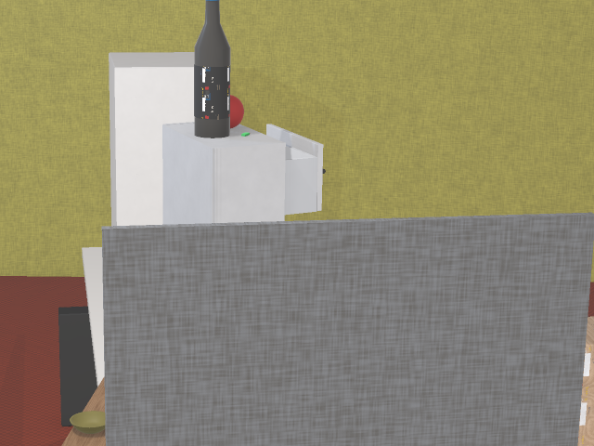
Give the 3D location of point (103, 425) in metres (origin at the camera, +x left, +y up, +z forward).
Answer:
(0.420, -0.438, 2.924)

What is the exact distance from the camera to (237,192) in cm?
277.5

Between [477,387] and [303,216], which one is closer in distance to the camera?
[477,387]

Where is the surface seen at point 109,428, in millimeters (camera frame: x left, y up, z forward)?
(359, -394, 2582)

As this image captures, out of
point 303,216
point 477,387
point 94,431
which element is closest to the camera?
point 477,387

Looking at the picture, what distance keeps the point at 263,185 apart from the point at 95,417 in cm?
66.4

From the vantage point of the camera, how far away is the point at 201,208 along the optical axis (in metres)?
2.813

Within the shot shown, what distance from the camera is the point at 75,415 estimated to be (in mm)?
2974

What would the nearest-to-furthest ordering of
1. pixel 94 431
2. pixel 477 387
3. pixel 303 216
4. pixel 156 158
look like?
1. pixel 477 387
2. pixel 94 431
3. pixel 156 158
4. pixel 303 216

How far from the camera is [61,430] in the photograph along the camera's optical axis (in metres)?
4.843

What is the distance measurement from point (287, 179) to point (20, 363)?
2.938 metres

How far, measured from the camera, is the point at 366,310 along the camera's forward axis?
261.8 centimetres

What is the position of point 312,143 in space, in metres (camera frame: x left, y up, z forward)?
(-0.033, 0.170, 2.878)

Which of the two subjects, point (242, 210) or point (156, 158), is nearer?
point (242, 210)

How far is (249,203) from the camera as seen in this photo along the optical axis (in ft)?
9.164

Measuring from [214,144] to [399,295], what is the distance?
0.498 metres

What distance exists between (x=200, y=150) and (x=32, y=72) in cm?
380.2

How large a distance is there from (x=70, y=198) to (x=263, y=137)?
3841 mm

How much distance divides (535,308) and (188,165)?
78.2 cm

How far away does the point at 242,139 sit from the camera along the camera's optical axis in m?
2.822

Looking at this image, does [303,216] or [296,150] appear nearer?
[296,150]

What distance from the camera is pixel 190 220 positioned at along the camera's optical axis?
2.875 metres

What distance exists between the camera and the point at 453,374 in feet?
8.819
